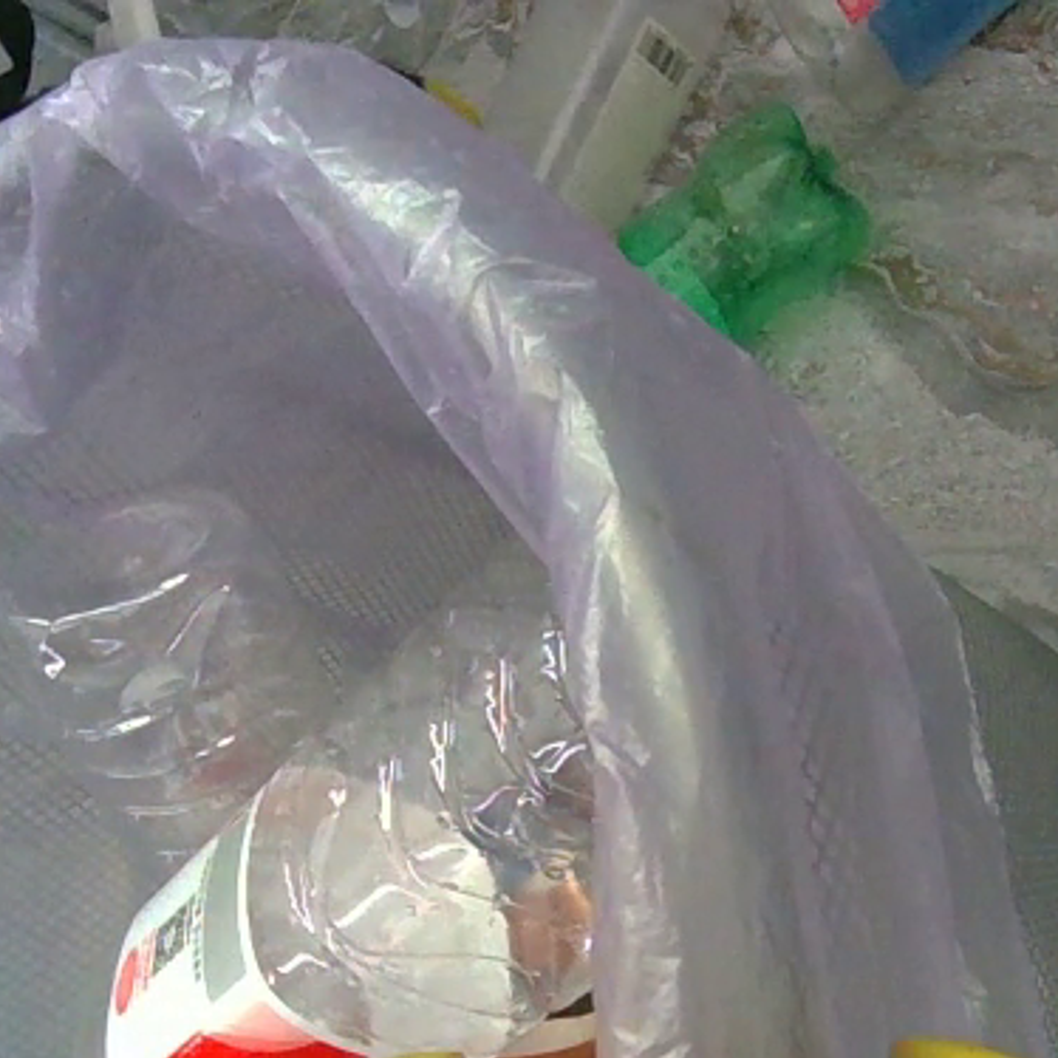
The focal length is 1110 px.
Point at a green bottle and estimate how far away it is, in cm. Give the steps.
Position in the image: (762, 224)
Opposite edges: (696, 168), (806, 295)
Span in pixels = sqrt((806 - 696)^2 + (295 - 168)^2) = 168 px
True span: about 5.7 cm
Depth = focal length * true span / span in pixels = 1110 * 5.7 / 168 = 37.7 cm
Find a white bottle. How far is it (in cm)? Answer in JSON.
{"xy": [581, 49], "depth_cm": 47.1}
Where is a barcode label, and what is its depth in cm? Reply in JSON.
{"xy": [669, 57], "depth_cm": 45.2}
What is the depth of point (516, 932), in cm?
17.4
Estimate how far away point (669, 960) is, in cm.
7.8
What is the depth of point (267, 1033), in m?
0.187
